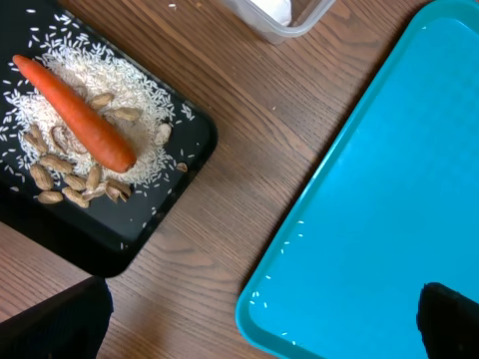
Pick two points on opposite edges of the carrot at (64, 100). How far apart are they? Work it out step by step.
Real size ≈ 13.3 cm
Opposite edges: (23, 57), (128, 169)
Size in pixels = √((128 − 23)² + (169 − 57)²) = 154 px
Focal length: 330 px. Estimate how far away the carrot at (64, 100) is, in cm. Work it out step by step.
Depth = focal length × real size / size in pixels = 330 × 13.3 / 154 = 28.5 cm
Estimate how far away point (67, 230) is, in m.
0.319
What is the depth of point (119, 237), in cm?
33.2
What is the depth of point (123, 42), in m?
0.295
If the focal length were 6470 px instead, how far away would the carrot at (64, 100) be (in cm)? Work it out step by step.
Depth = focal length × real size / size in pixels = 6470 × 13.3 / 154 = 558.8 cm
